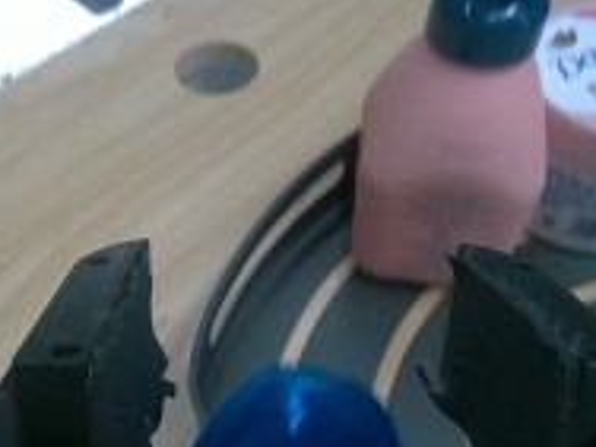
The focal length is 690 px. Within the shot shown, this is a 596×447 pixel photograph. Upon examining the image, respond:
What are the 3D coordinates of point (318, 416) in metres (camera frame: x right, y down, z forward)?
(0.003, 0.029, 0.102)

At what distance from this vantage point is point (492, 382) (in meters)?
0.093

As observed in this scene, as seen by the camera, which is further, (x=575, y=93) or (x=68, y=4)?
(x=68, y=4)

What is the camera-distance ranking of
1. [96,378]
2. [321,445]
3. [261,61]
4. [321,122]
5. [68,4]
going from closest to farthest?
[96,378] → [321,445] → [321,122] → [261,61] → [68,4]

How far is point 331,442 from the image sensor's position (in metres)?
0.100

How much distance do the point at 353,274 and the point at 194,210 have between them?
0.085 meters

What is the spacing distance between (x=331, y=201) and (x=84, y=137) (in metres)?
0.142

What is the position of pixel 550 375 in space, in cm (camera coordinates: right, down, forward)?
(2.9, 1.8, 8.0)

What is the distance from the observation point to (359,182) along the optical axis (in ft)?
0.915

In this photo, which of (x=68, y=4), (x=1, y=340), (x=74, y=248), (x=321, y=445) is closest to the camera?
(x=321, y=445)

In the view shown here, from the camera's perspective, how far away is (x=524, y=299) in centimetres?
9.1

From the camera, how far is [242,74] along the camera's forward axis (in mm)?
414

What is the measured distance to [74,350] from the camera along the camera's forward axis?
0.247ft

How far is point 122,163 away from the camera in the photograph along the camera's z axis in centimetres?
36.2

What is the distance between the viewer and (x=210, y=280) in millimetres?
315

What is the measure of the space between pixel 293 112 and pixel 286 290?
119 millimetres

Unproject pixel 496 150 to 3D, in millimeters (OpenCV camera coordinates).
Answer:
(69, -25, 252)

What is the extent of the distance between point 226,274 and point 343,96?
163 millimetres

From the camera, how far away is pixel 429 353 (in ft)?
0.973

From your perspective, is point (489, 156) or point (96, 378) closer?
point (96, 378)

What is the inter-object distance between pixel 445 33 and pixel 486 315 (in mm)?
162

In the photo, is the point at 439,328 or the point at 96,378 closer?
the point at 96,378

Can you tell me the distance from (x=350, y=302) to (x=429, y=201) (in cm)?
6.8
